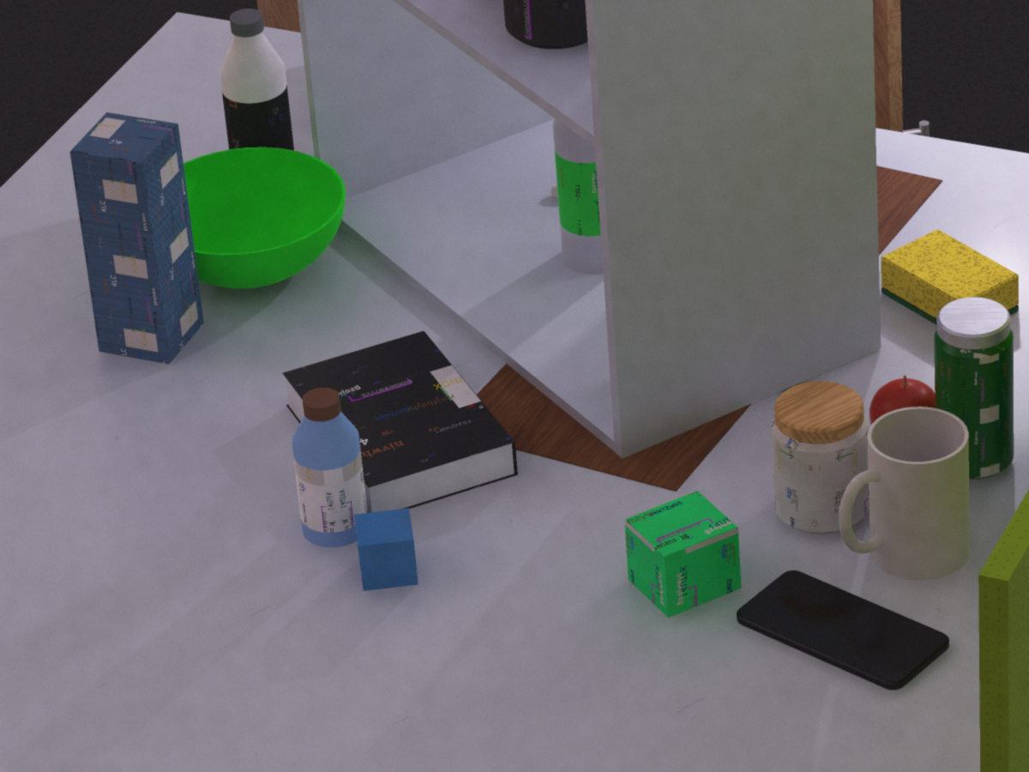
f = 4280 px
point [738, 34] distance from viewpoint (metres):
3.4
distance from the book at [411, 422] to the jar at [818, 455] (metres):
0.4
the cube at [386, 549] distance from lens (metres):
3.4
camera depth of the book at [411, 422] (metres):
3.6
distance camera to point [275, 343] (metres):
3.8
